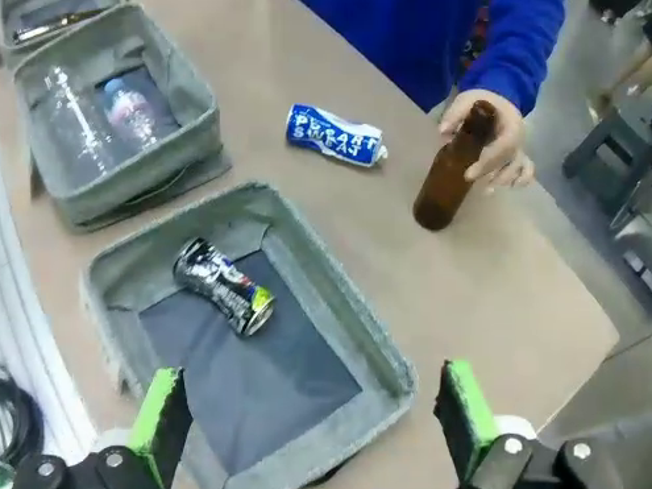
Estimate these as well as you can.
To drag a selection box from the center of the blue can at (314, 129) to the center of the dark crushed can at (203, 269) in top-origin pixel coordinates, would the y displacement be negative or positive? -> Positive
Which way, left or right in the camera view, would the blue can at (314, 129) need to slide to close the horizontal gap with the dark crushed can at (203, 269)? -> Left
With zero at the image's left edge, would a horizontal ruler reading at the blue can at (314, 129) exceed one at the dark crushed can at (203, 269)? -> Yes
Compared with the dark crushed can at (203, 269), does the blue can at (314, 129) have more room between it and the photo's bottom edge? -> Yes
